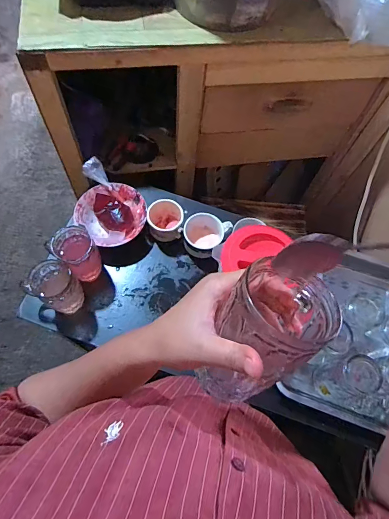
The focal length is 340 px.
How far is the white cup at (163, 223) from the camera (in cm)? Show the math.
Endpoints: (165, 199), (165, 242)
Actual size ≈ 9.6 cm
Size in the image = 242 − 199 = 43 px
Depth = focal length × actual size / size in the image = 340 × 9.6 / 43 = 75.9 cm
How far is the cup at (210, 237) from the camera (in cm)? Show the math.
Endpoints: (183, 227), (231, 227)
Actual size ≈ 10.7 cm
Size in the image = 231 − 183 = 48 px
Depth = focal length × actual size / size in the image = 340 × 10.7 / 48 = 75.8 cm
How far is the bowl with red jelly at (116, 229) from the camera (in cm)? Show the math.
Endpoints: (72, 215), (146, 215)
Actual size ≈ 16.3 cm
Size in the image = 146 − 72 = 74 px
Depth = focal length × actual size / size in the image = 340 × 16.3 / 74 = 74.9 cm
